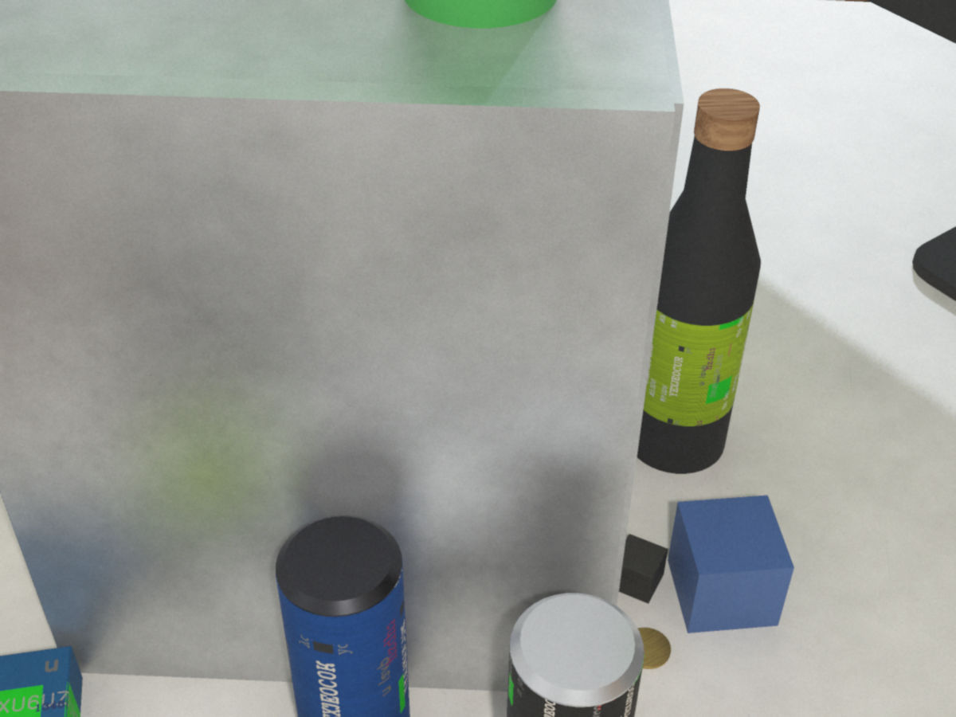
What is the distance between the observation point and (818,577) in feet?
2.266

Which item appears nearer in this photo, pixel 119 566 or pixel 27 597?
pixel 119 566

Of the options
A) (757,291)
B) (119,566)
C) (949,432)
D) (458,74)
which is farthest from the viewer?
(757,291)

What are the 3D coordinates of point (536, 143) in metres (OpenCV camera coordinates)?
(0.019, -0.071, 0.421)

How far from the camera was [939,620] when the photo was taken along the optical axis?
671 mm

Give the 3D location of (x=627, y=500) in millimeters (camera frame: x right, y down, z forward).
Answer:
(64, 61, 546)

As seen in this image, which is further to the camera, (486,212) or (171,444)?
(171,444)

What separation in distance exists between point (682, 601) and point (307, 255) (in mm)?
319

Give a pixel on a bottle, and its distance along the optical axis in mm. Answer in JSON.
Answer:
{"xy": [703, 293], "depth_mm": 656}

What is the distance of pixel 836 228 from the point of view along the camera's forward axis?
36.62 inches

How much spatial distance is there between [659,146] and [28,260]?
9.10 inches

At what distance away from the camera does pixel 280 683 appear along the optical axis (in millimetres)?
638

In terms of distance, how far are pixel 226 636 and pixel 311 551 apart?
11.4cm

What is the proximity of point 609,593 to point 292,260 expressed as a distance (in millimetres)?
226

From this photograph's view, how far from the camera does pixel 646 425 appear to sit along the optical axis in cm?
73.4

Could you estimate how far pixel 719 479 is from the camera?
2.440 ft

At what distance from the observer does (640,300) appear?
0.463 meters

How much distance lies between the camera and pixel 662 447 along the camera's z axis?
736 millimetres
